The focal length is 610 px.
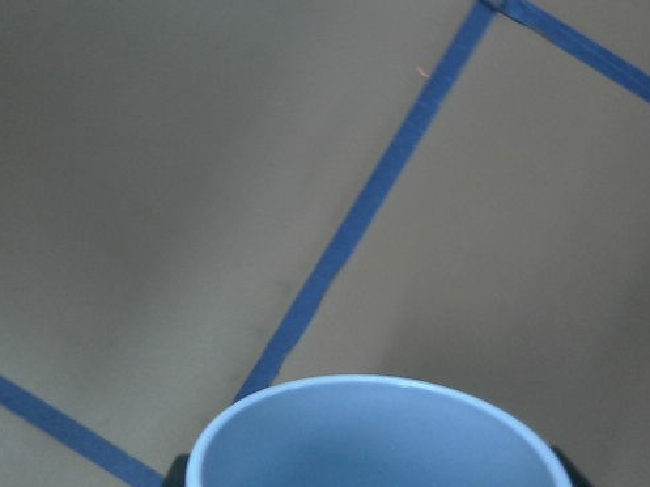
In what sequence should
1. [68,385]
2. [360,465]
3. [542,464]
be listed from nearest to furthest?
[542,464], [360,465], [68,385]

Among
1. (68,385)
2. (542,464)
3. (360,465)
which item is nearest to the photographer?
(542,464)

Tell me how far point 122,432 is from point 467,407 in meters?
0.146

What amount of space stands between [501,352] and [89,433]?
16.7 centimetres

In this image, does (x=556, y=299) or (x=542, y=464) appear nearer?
(x=542, y=464)

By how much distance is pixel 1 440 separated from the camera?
235 millimetres

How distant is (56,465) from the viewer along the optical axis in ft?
0.773

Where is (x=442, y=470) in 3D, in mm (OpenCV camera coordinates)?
(30, 58, 155)

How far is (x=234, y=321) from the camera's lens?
24.2 centimetres

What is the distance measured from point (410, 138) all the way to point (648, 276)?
0.371ft

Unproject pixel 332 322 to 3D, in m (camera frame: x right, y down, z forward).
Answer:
(0.003, 0.032, 0.243)

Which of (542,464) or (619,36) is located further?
(619,36)

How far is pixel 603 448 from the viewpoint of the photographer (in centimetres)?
24.5

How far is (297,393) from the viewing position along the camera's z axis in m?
0.160

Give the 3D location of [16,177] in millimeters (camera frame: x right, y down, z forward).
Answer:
(-124, -26, 242)

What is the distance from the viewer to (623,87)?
25.5cm

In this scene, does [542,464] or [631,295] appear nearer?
[542,464]

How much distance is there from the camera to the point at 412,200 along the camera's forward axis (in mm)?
248

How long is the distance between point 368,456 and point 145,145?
153 millimetres

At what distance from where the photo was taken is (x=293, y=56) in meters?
0.250

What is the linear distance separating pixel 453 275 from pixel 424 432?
9.9 centimetres

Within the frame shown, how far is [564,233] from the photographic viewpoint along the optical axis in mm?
250
